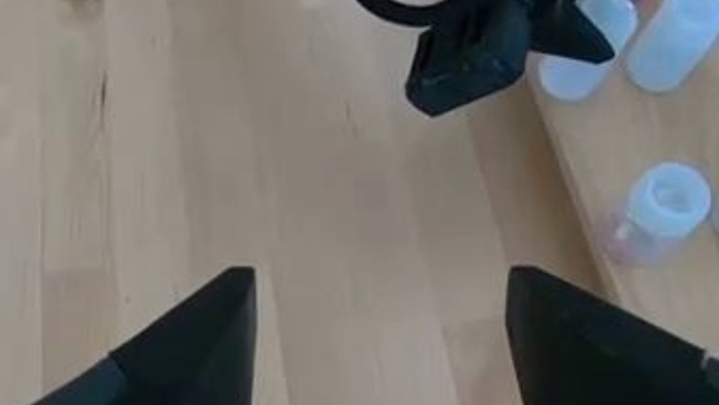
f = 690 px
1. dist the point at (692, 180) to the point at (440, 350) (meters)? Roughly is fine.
0.16 m.
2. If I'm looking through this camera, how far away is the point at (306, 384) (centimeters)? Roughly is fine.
40 cm.
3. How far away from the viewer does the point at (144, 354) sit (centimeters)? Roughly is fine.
7 cm.
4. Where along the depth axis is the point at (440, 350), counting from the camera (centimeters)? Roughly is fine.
40 cm.
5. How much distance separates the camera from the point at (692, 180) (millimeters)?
324 mm.
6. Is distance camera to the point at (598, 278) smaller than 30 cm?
Nope.
